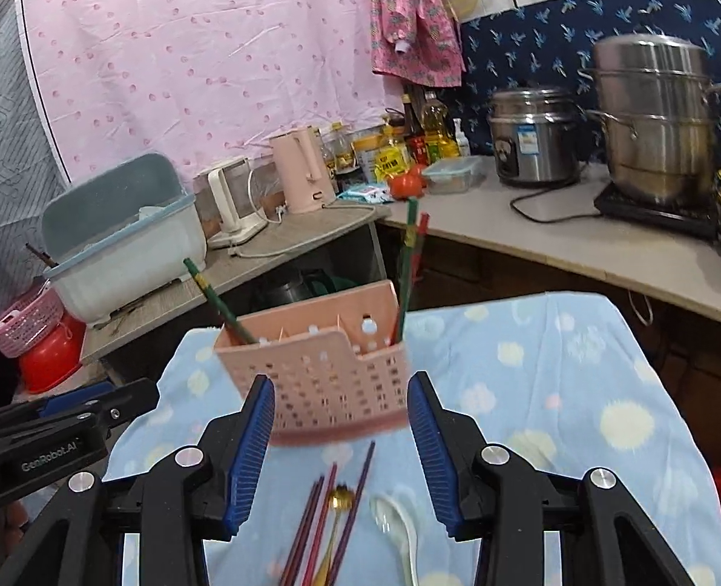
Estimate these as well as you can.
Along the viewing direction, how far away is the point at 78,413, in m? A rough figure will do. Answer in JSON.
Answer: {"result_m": 0.12}
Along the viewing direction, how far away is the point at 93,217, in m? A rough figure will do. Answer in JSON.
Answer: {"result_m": 0.78}
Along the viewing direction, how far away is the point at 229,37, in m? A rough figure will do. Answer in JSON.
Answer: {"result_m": 0.89}
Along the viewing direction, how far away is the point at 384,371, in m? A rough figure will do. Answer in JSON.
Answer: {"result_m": 0.36}
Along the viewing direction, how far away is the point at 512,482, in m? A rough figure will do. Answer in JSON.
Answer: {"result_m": 0.07}
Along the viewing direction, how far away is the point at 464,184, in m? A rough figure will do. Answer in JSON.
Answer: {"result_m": 0.96}
